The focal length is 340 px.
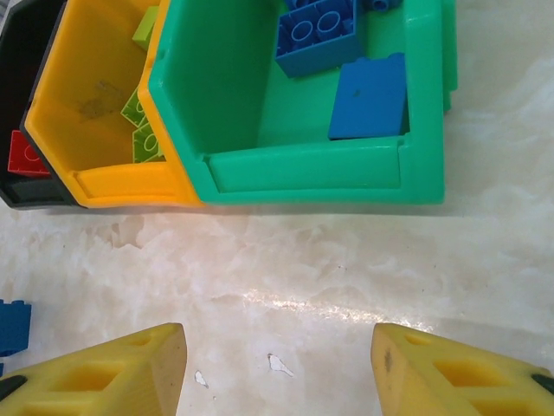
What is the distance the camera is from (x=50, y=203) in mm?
272

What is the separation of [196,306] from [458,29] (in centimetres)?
21.2

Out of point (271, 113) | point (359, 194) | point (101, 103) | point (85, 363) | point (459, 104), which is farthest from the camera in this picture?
point (101, 103)

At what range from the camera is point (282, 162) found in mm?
152

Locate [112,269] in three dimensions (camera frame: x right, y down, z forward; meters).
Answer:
(-0.127, 0.045, 0.262)

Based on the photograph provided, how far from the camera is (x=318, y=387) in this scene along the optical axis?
0.16 metres

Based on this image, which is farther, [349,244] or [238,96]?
[238,96]

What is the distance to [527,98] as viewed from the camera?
14.8 centimetres

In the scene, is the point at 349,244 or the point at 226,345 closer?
the point at 349,244

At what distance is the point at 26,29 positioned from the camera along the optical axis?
304 millimetres

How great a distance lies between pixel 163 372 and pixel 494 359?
7.1 cm

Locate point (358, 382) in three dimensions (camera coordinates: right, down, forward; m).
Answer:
(0.037, 0.077, 0.152)

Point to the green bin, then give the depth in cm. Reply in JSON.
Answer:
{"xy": [303, 173], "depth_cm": 15.0}

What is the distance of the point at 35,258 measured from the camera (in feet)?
1.07

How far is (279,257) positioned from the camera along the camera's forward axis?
190 millimetres

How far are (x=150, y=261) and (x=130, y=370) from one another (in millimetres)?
188

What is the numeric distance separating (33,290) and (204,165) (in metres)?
0.26

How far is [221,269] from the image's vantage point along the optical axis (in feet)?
0.68
